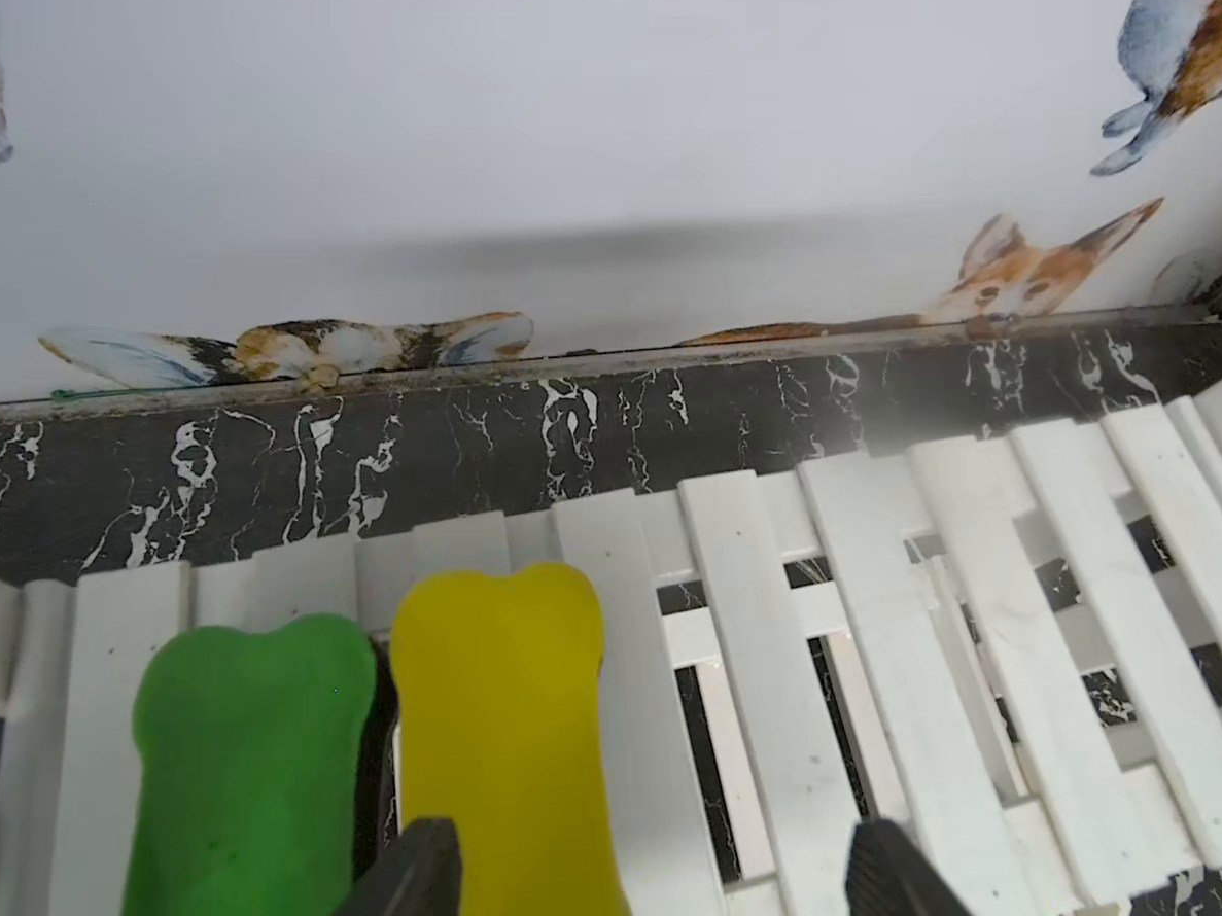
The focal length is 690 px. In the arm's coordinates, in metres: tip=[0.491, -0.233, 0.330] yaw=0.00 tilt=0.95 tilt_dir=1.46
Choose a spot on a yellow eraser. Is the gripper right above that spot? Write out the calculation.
Yellow eraser: pixel (512, 802)
Spot straight below the gripper: (625, 852)
Offset right in the picture ≈ -0.021 m
Offset up in the picture ≈ 0.008 m
Picture right, in the arm's axes = (cos(yaw), sin(yaw)) = (cos(0.00), sin(0.00)) = (1.000, 0.000)
Picture up, in the arm's axes = (-sin(yaw), cos(yaw)) = (0.000, 1.000)
Move = offset right · picture right + offset up · picture up = -0.021 · (1.000, 0.000) + 0.008 · (0.000, 1.000) = (-0.021, 0.008) m
Goal = tip + move = (0.491, -0.233) + (-0.021, 0.008) = (0.470, -0.225) m
Distance to move = √((-0.021)² + 0.008²) = 0.022 m
Lined up (within 0.02 m)? 0.022 ≥ 0.02, so no
